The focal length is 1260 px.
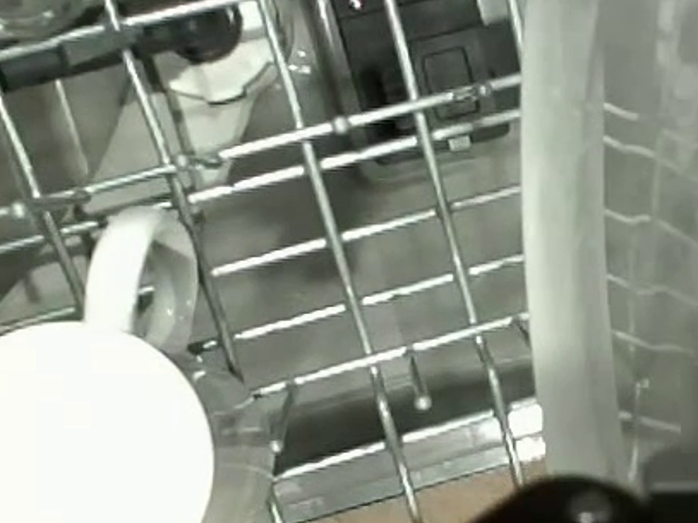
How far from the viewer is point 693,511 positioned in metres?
0.12

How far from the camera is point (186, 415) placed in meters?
0.37

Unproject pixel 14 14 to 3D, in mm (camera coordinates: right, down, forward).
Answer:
(-104, -78, 433)

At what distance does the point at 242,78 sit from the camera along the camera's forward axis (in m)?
0.48

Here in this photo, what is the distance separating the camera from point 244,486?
0.41 meters

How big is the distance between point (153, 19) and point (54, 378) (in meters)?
0.13

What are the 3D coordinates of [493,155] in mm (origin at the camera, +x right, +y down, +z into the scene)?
(55, -40, 476)

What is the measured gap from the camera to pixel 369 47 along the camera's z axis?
47.1 cm

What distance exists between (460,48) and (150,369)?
0.560 ft

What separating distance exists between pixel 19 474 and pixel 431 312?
17.3 cm

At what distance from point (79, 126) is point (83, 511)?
0.16 m

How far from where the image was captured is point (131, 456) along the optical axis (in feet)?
1.21

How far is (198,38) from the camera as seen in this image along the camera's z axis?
45.7 centimetres

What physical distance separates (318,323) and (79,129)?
0.11 meters

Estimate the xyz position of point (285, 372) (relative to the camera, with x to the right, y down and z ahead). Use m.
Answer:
(-0.023, 0.042, 0.488)

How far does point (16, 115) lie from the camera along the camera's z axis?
471 millimetres

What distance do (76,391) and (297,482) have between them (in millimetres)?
145

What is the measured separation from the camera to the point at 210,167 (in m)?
0.45
